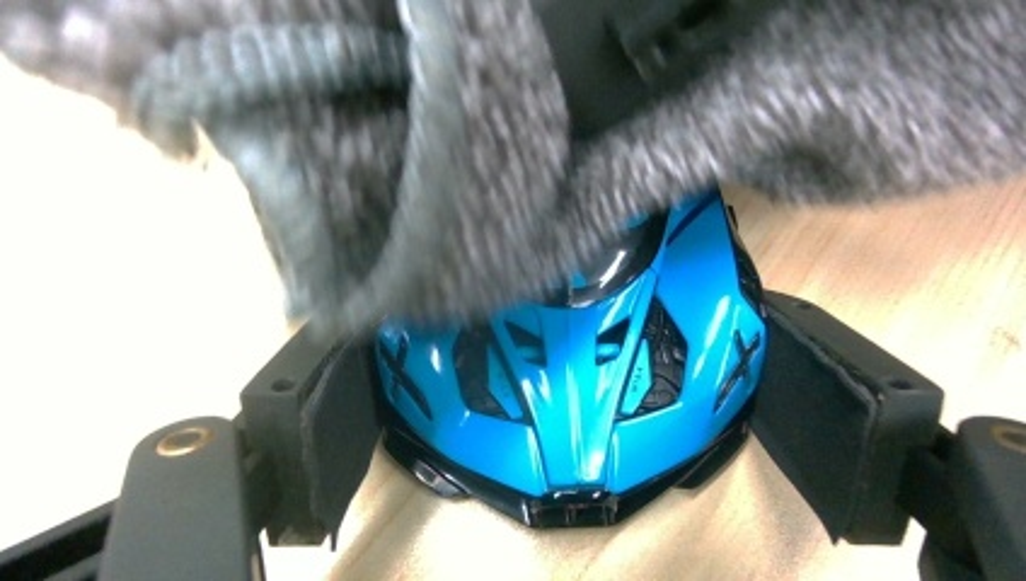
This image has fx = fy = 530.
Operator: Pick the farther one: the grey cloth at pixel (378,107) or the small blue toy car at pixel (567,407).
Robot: The small blue toy car is further.
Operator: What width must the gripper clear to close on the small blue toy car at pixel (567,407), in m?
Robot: Approximately 0.033 meters.
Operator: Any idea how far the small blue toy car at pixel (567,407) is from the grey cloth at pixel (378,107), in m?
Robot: They're about 0.047 meters apart.
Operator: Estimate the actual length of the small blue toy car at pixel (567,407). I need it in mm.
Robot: around 62 millimeters
